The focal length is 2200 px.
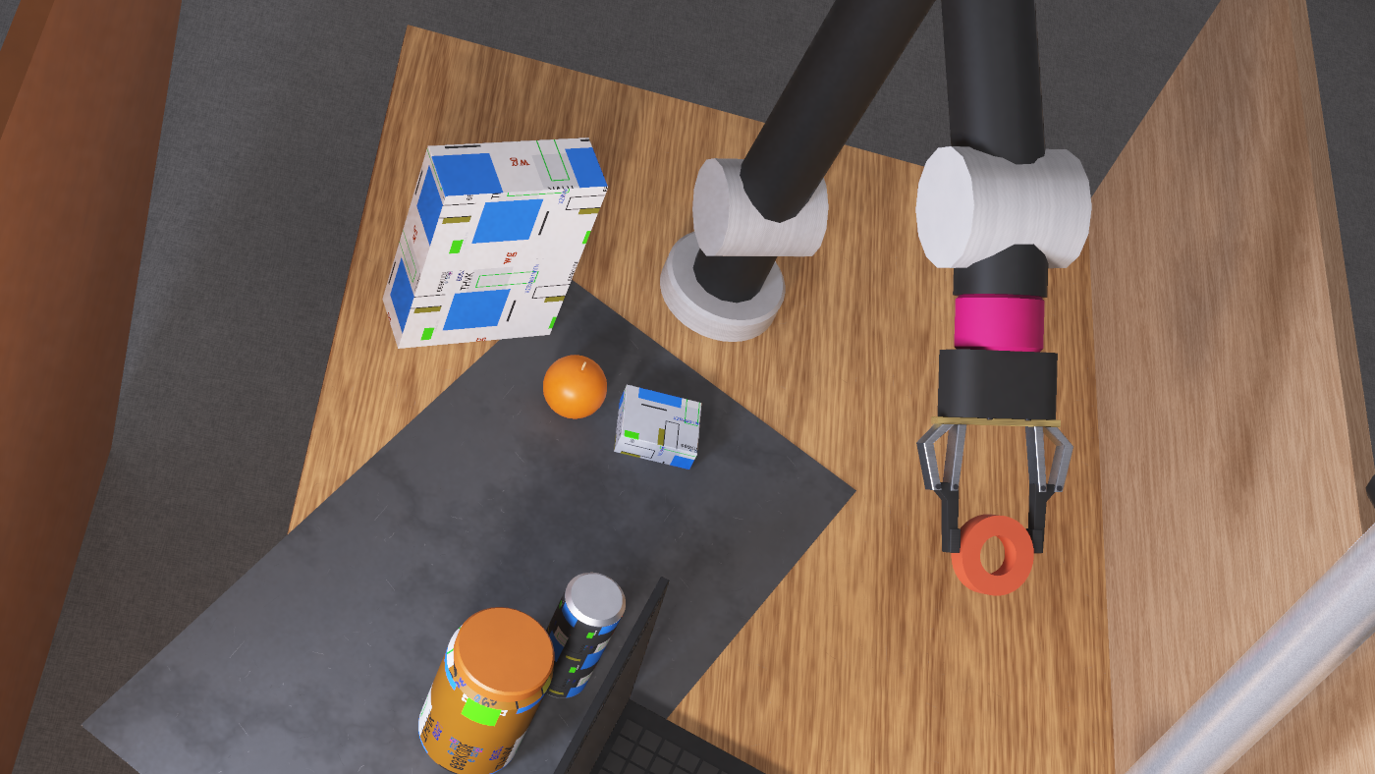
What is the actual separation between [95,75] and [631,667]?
0.650 m

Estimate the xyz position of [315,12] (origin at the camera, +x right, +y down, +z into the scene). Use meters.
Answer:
(-0.620, -0.625, 3.674)

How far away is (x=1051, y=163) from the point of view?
1734 millimetres

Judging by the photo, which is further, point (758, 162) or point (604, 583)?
point (758, 162)

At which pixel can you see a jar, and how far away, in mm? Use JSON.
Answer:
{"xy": [486, 691], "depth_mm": 1765}

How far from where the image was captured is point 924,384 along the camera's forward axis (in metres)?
2.297

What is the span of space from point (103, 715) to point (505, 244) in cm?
55.7

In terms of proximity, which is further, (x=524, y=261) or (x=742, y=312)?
(x=742, y=312)

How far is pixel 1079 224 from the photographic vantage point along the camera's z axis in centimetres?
173.1

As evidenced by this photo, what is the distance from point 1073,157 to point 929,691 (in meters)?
0.571

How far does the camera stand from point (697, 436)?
2131mm

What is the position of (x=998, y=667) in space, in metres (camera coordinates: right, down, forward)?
(0.297, 0.268, 2.108)

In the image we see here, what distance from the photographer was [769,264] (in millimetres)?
2210

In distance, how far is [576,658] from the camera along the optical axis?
1887 mm

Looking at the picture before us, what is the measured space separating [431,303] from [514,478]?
0.601ft

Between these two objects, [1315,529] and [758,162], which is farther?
[758,162]

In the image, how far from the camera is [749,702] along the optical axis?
78.82 inches

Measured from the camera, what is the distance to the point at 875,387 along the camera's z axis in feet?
7.464
